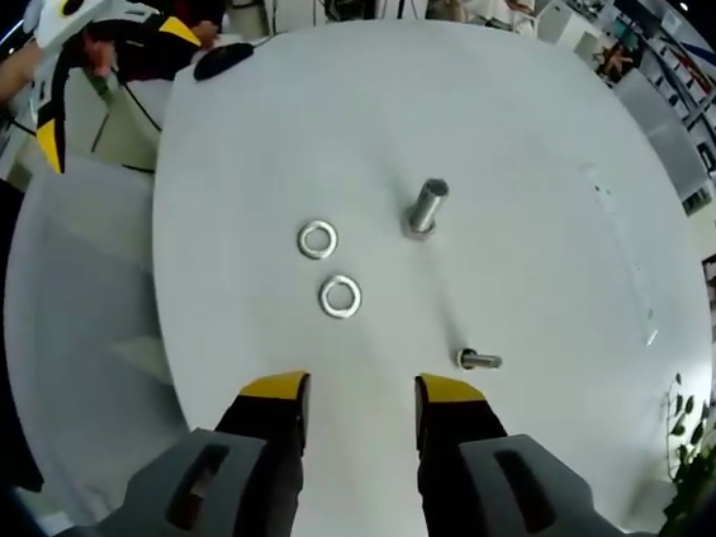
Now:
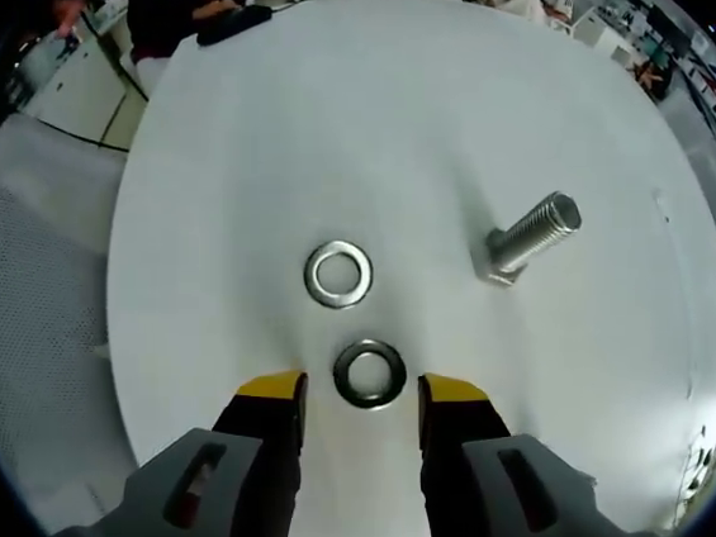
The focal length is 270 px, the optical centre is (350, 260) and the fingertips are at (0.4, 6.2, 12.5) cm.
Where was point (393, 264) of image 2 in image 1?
[349, 230]
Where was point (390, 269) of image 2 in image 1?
[347, 233]
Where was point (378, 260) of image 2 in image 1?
[339, 229]
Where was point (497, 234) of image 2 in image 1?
[412, 206]
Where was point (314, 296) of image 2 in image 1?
[304, 253]
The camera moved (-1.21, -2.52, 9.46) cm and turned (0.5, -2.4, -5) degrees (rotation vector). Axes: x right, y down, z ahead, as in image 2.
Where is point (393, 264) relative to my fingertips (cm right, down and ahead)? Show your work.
Match in image 1: (349, 230)
Lens distortion: small
Without the rotation = (349, 230) rotated by (-0.5, 2.4, 5) degrees = (363, 233)
Shift in y = 233 - 264 = -31 px
Pixels from centre = 233 - 260 = -27 px
Depth = (focal length * move down - pixels from centre * move ahead) / shift = (270 * (-2.52) - (-27) * 9.46) / (-31) = (-680.4 - (-255.42)) / (-31) = -424.98 / (-31) = 13.7 cm
Right of the camera = (x - centre x) * depth / focal length = (393 - 350) * 13.7 / 270 = 2.2 cm
Down from the camera = (y - centre y) * depth / focal length = (264 - 260) * 13.7 / 270 = 0.2 cm
Offset = (right, down, depth) - fingertips = (2.2, 0.2, 13.7) - (0.4, 6.2, 12.5) = (1.8, -6.0, 1.2) cm
If I closed now, would that point be between the fingertips? no
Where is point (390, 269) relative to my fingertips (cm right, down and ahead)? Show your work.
Match in image 1: (347, 233)
Lens distortion: small
Without the rotation = (347, 233) rotated by (-0.5, 2.4, 5) degrees = (361, 236)
Shift in y = 236 - 269 = -33 px
Pixels from centre = 236 - 260 = -24 px
Depth = (focal length * move down - pixels from centre * move ahead) / shift = (270 * (-2.52) - (-24) * 9.46) / (-33) = (-680.4 - (-227.04)) / (-33) = -453.36 / (-33) = 13.7 cm
Right of the camera = (x - centre x) * depth / focal length = (390 - 350) * 13.7 / 270 = 2.0 cm
Down from the camera = (y - centre y) * depth / focal length = (269 - 260) * 13.7 / 270 = 0.5 cm
Offset = (right, down, depth) - fingertips = (2.0, 0.5, 13.7) - (0.4, 6.2, 12.5) = (1.6, -5.7, 1.2) cm
If I closed now, would that point be between the fingertips? no
